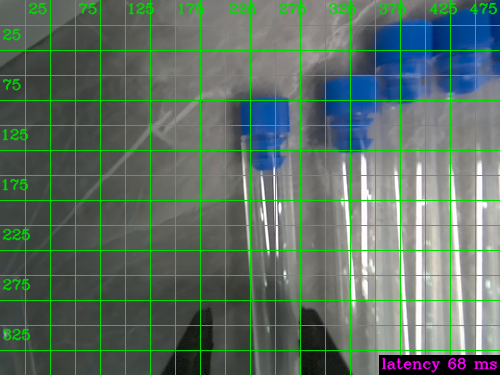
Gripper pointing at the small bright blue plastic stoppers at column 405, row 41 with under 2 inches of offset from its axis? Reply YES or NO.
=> NO.
